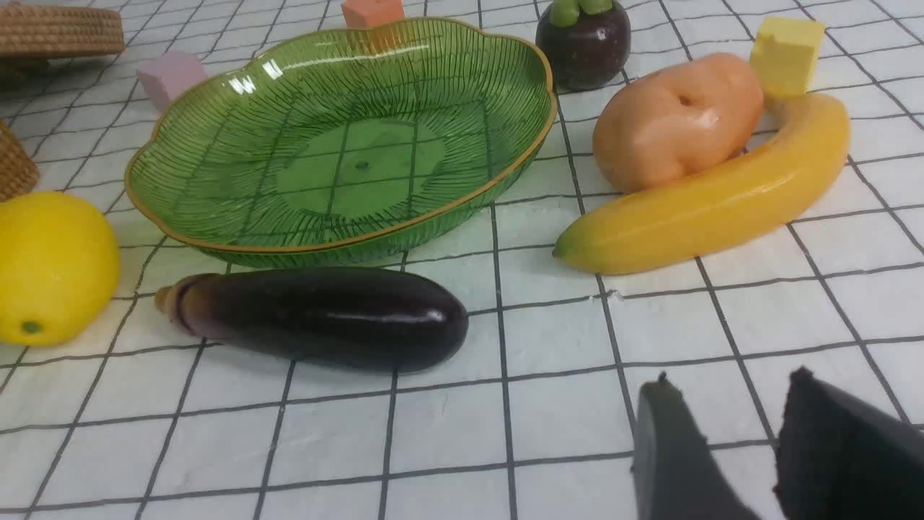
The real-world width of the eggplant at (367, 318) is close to 3.9 cm.
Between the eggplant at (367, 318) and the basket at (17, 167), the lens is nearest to the eggplant.
